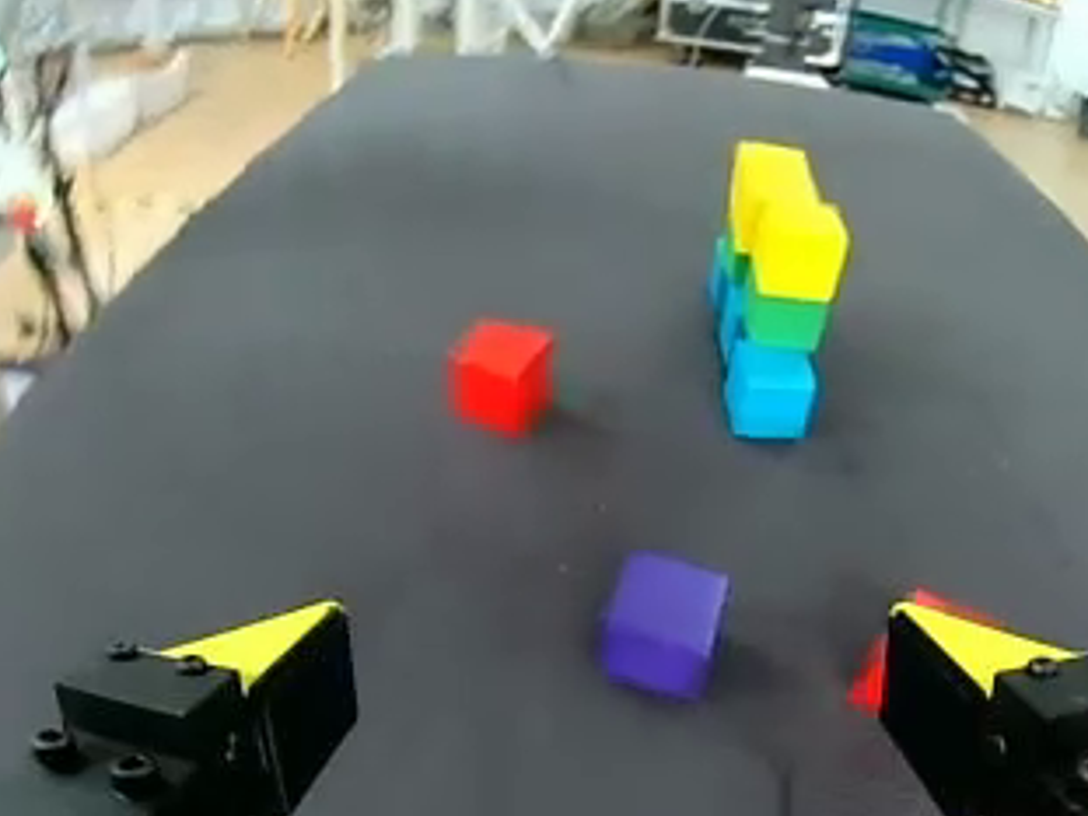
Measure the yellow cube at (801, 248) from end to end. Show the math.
True span ≈ 3.8 cm
Edge pixels: (801, 201), (801, 299)
Span in the image = 299 − 201 = 98 px
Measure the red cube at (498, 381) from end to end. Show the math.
True span ≈ 4.2 cm
Edge pixels: (495, 428), (502, 323)
Span in the image = √((502 − 495)² + (428 − 323)²) = 105 px
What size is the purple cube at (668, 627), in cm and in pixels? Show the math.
True span ≈ 3.0 cm
Edge pixels: (611, 608), (714, 642)
Span in the image = √((714 − 611)² + (642 − 608)²) = 108 px
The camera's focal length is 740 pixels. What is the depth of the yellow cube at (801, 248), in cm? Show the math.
Distance = focal length × true span / span in the image = 740 × 3.8 / 98 = 28.7 cm
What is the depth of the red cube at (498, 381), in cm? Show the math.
Distance = focal length × true span / span in the image = 740 × 4.2 / 105 = 29.6 cm
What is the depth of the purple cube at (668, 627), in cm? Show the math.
Distance = focal length × true span / span in the image = 740 × 3.0 / 108 = 20.6 cm
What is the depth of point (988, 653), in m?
0.088
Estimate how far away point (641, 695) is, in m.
0.203
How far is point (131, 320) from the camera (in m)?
0.319
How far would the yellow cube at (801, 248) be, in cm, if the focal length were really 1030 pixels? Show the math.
Distance = focal length × true span / span in the image = 1030 × 3.8 / 98 = 39.9 cm
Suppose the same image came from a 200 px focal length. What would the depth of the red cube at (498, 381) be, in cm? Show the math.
Distance = focal length × true span / span in the image = 200 × 4.2 / 105 = 8.0 cm
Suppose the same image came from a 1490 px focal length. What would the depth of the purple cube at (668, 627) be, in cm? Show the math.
Distance = focal length × true span / span in the image = 1490 × 3.0 / 108 = 41.4 cm
